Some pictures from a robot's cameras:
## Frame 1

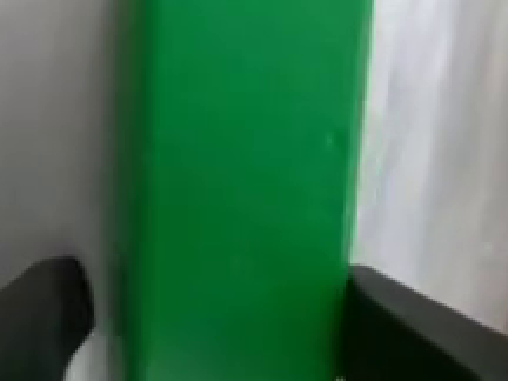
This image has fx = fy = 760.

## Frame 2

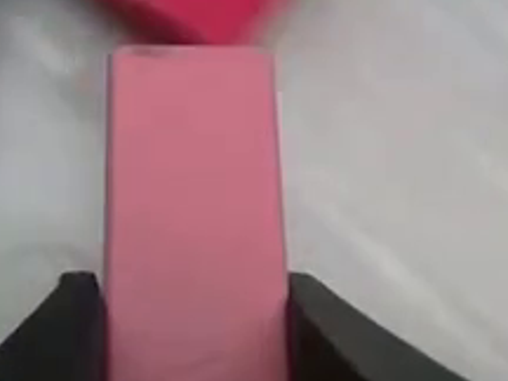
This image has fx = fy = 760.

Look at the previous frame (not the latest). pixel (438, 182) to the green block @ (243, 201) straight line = 0.033 metres
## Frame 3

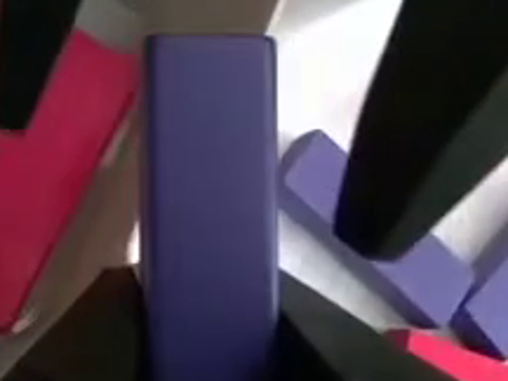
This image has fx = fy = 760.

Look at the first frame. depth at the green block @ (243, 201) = 0.087 metres
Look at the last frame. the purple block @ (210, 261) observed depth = 0.089 metres
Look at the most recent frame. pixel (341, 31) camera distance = 0.291 metres
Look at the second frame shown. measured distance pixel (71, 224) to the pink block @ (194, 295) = 0.047 metres
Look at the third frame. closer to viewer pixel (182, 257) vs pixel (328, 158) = pixel (182, 257)
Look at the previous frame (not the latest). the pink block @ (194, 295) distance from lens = 0.093 metres
